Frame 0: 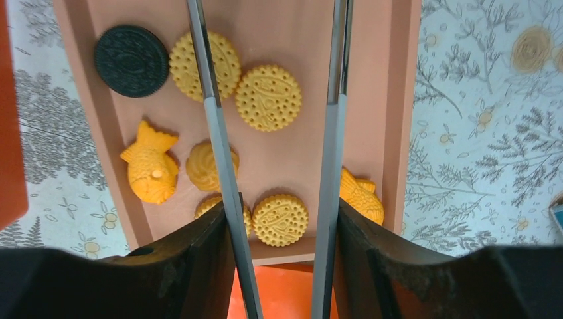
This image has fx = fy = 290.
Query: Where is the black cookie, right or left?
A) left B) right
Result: A)
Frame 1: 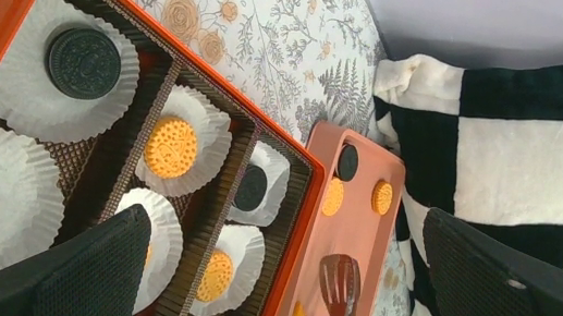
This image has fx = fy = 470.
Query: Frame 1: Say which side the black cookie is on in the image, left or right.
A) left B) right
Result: A)
